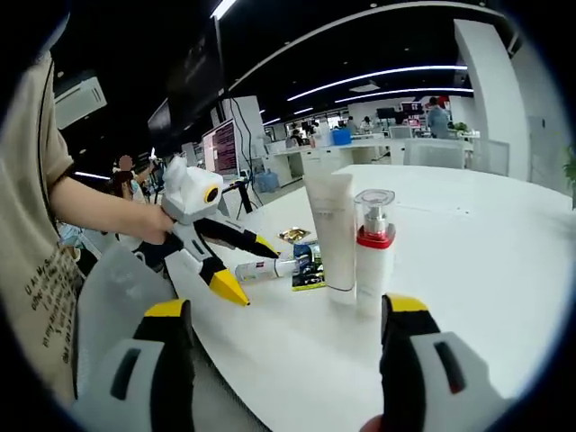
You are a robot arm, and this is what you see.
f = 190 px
depth from camera for the point at column 230, row 279
[centimeters] Tell me briefly. -> I'd estimate 20.2 centimeters.
Is the point at column 297, row 150 at a shallower depth than the point at column 210, row 319? Return a boolean. -> false
Depth estimate for the point at column 279, row 215, please. [centimeters] Tell me briefly. -> Close to 62.8 centimeters.
Ranking the point at column 166, row 197 and the point at column 202, row 84 by distance from the camera, which comes out farther? Tell me briefly. -> The point at column 202, row 84 lies farther out.
How far is the point at column 324, row 339 located from the point at column 297, row 150? [centimeters] Tell me briefly. -> About 329.3 centimeters.
